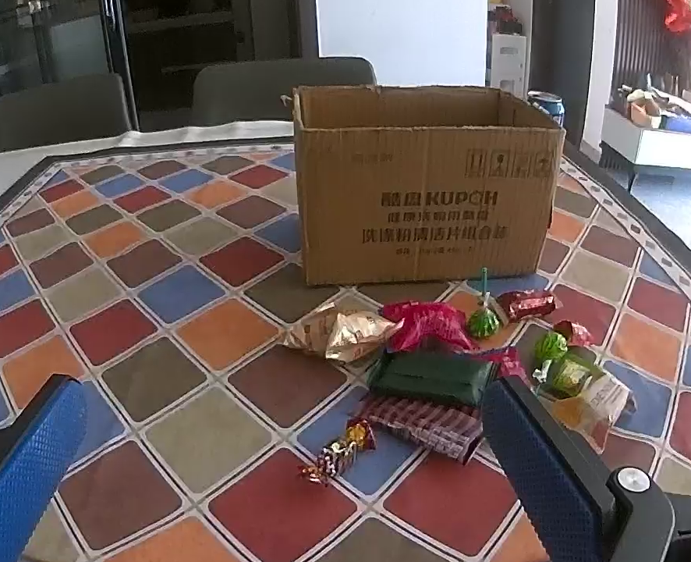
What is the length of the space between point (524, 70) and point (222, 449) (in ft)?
12.597

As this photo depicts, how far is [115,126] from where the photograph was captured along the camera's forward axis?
919mm

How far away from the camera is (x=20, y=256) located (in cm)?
47.9

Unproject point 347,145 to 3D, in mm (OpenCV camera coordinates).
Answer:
(3, -102, 354)

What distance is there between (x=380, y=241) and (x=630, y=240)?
0.329 m

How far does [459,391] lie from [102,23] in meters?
1.758

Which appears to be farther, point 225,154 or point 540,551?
point 225,154

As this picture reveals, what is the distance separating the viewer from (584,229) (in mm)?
523

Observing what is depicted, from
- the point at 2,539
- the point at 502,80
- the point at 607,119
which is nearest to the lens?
the point at 2,539

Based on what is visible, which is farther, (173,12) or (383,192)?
(173,12)

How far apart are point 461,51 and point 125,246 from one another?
1409mm

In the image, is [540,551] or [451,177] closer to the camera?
[540,551]

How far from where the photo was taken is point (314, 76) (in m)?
0.870

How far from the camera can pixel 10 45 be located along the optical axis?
4.602 feet

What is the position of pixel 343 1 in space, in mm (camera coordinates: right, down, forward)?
(16, -895, 1361)

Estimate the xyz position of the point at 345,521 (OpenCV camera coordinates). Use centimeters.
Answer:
(0.3, 13.8, 25.2)

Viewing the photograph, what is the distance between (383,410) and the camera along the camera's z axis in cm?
31.3

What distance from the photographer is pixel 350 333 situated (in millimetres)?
337

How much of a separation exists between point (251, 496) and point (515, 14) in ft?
13.317

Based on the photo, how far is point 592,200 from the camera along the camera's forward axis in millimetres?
581

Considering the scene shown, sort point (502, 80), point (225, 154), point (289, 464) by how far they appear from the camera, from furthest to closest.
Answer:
point (502, 80)
point (225, 154)
point (289, 464)

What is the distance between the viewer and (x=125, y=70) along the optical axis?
151.6 cm

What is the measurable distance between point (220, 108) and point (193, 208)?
377 millimetres
